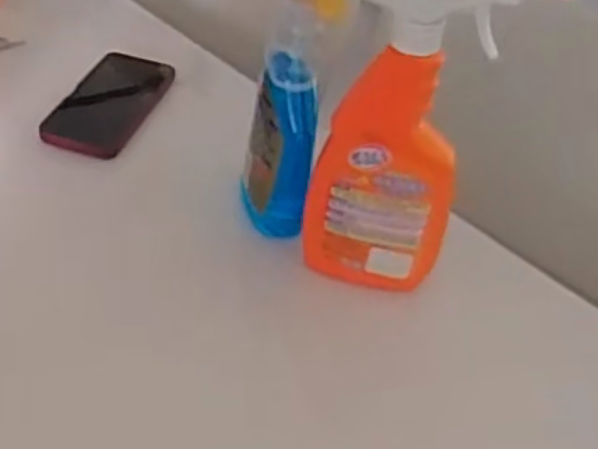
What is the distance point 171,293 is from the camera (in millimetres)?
663

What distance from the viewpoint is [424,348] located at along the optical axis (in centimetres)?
65.5

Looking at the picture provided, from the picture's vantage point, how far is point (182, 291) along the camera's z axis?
2.182 ft

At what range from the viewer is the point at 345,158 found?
0.613m

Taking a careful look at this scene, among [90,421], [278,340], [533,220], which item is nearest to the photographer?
[90,421]

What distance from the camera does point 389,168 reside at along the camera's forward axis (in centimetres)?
61.2

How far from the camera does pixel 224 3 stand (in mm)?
1220

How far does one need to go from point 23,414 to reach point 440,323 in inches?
12.63

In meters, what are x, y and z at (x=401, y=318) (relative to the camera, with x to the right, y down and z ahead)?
(0.078, 0.072, 0.668)

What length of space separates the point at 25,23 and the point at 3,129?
0.157 metres

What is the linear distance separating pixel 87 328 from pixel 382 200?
241 mm

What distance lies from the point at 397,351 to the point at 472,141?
1.083 feet

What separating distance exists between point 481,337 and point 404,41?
24.0 cm

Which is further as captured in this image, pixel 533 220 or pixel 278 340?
pixel 533 220

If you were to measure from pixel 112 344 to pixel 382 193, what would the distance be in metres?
0.230

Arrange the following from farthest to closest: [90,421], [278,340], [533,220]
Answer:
1. [533,220]
2. [278,340]
3. [90,421]

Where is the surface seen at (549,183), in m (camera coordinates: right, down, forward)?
(0.251, -0.041, 0.894)

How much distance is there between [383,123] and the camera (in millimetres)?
593

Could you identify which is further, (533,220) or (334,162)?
(533,220)

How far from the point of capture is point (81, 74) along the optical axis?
2.852ft

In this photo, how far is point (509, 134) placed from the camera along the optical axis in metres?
0.888

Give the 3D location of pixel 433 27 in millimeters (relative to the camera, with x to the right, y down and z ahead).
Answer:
(84, -125, 548)

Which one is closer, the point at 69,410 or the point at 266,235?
the point at 69,410
